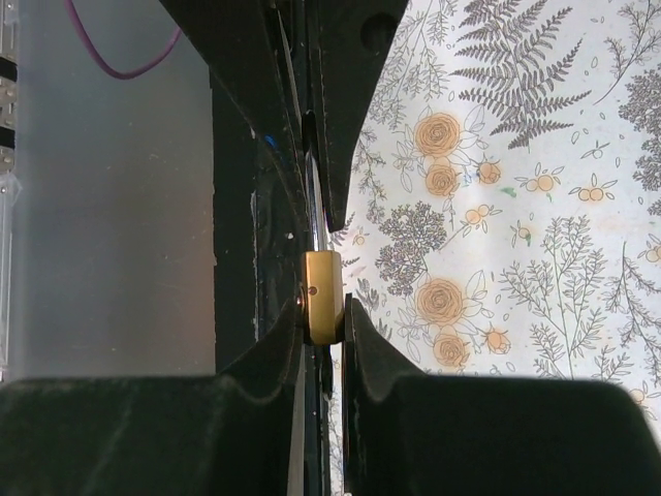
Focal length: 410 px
**Question:** Please report the distance between the lens and point (27, 295). Use centimeters. Round it.
**Answer:** About 58 cm

**Question:** Please report the distance between the lens and point (253, 215). Use centimeters. Round it.
**Answer:** About 43 cm

**Question:** Please report the distance between the lens and point (57, 225). Use centimeters. Round it.
**Answer:** About 57 cm

